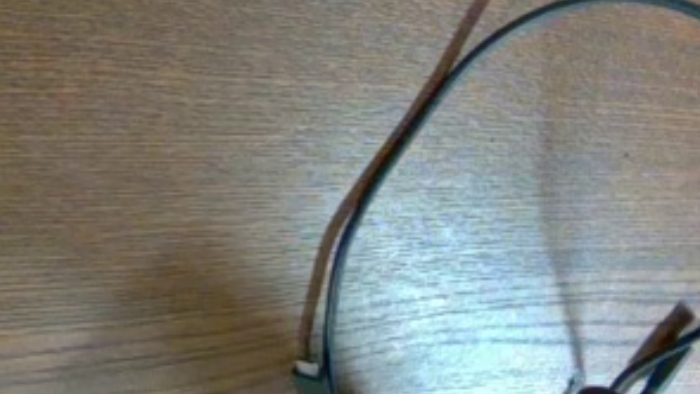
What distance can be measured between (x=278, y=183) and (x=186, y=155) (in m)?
0.035

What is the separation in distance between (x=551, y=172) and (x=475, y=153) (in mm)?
39

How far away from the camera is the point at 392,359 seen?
0.312 m

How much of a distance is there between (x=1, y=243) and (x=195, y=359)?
0.082m

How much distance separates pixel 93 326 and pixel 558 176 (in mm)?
184

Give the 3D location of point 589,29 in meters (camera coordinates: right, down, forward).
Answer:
(0.085, -0.061, 0.294)

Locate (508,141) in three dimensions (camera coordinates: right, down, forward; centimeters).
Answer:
(5.6, -2.1, 29.7)

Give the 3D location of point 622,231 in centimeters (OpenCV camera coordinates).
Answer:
(11.1, 1.4, 34.7)

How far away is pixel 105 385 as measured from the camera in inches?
9.96

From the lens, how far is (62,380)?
24.4 centimetres

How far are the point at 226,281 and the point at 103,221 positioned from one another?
5.0cm

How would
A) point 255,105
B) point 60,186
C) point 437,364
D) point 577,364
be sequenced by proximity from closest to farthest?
point 60,186, point 255,105, point 437,364, point 577,364

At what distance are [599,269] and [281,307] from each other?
5.80 inches

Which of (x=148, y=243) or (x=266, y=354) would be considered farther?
(x=266, y=354)

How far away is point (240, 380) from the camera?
28.0cm

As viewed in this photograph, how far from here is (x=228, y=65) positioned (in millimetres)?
230

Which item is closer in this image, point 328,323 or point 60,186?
point 60,186

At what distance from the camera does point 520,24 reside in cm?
27.7

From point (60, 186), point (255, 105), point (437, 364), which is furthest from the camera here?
point (437, 364)

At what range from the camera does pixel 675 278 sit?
377 millimetres

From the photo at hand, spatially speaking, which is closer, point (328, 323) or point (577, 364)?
point (328, 323)

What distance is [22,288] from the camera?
22.4 cm

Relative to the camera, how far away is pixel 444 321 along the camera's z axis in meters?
0.318
